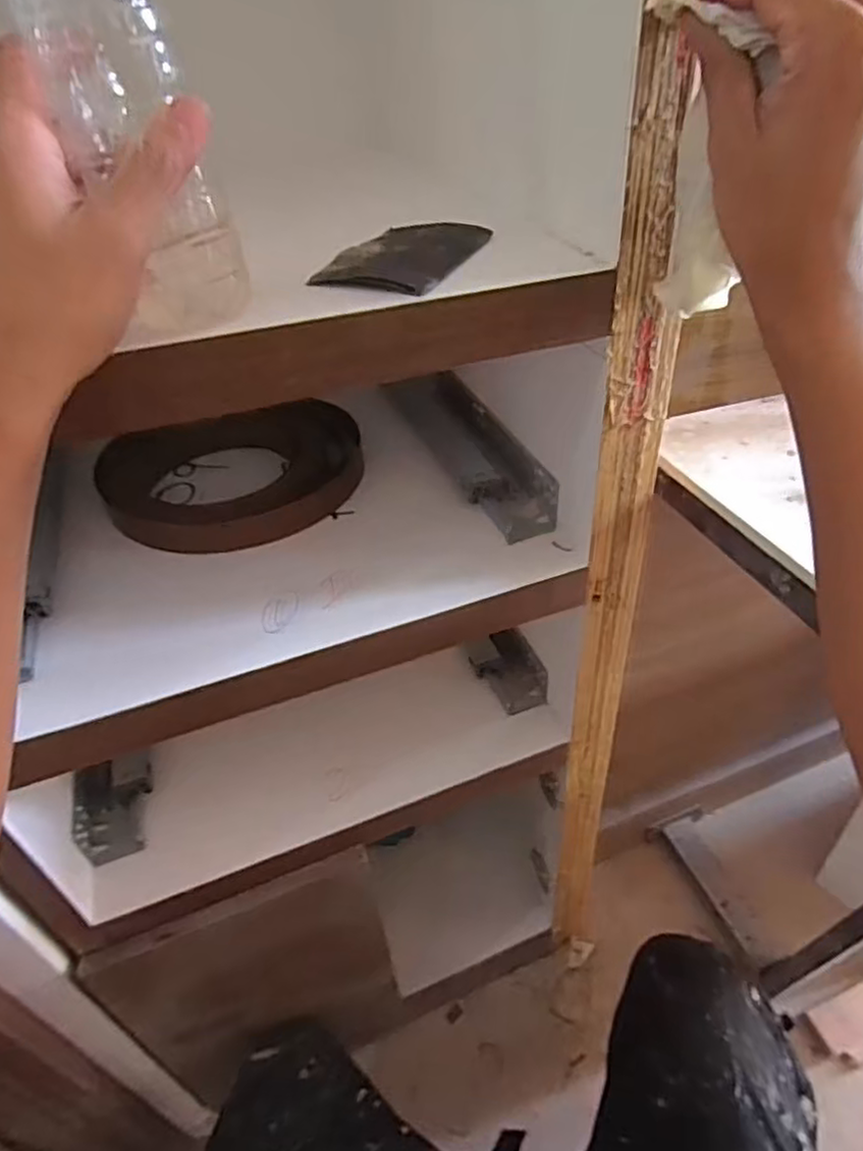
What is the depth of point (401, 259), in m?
0.398
